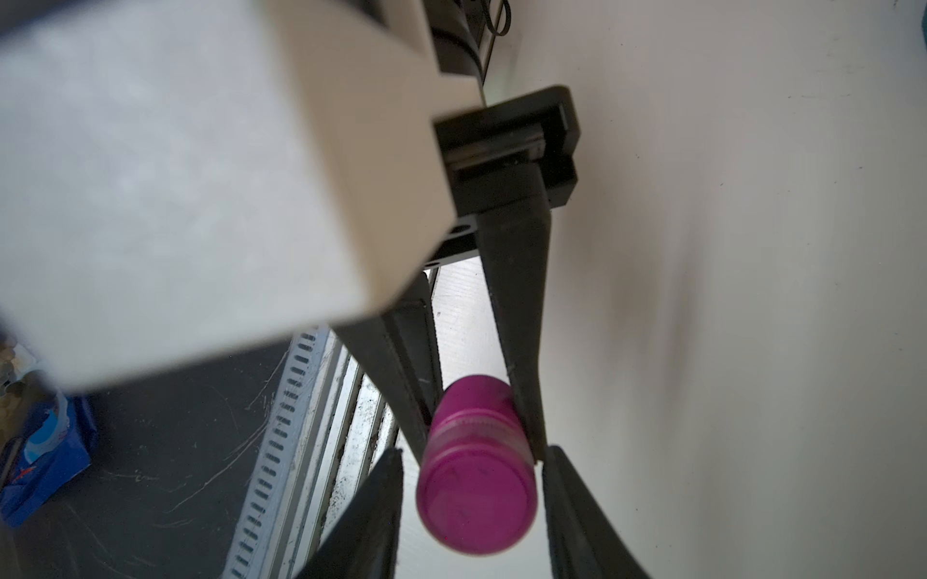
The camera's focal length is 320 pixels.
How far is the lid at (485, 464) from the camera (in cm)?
9.0
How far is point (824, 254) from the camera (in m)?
0.229
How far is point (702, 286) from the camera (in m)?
0.244
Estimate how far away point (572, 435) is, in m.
0.248
